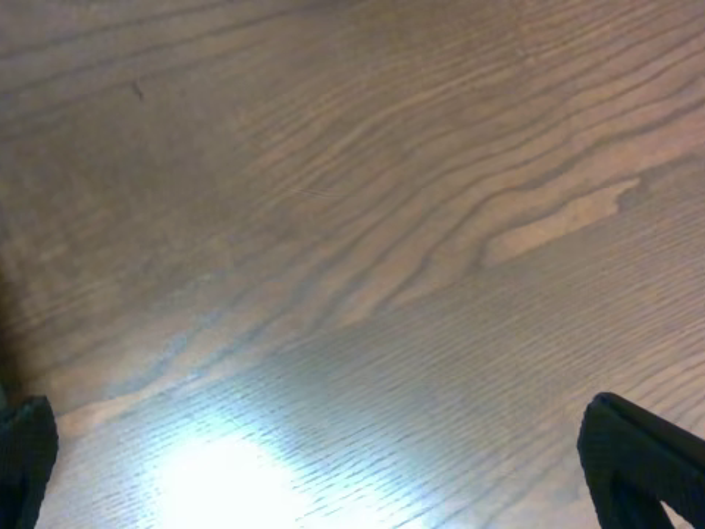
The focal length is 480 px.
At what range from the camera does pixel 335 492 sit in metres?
0.33

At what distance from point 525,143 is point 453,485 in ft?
0.79

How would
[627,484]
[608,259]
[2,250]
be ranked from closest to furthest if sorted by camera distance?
[627,484] → [2,250] → [608,259]

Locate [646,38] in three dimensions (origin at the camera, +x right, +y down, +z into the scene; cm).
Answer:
(19.9, -15.3, 33.2)

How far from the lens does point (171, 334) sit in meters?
0.31

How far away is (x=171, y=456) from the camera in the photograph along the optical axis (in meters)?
0.31

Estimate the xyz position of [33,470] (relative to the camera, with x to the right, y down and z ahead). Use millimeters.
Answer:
(-57, 37, 80)

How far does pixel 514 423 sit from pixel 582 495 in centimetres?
7.5

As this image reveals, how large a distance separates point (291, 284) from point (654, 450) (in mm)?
257

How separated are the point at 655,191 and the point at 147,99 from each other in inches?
13.67

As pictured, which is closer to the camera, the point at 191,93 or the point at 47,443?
the point at 47,443

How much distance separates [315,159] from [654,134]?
0.23m

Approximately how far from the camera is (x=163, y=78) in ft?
0.97

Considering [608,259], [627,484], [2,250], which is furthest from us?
[608,259]

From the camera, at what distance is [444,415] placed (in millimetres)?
333

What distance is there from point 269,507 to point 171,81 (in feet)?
0.95

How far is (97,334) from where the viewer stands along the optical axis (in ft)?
0.99

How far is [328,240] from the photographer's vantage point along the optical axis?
315mm

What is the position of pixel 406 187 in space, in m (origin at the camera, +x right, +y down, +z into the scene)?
(0.035, -0.051, 0.319)

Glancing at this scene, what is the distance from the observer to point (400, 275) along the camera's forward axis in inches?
12.70

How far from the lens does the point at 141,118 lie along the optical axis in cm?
29.6

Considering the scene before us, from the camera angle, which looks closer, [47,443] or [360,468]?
[47,443]

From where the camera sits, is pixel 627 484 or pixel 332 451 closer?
pixel 627 484
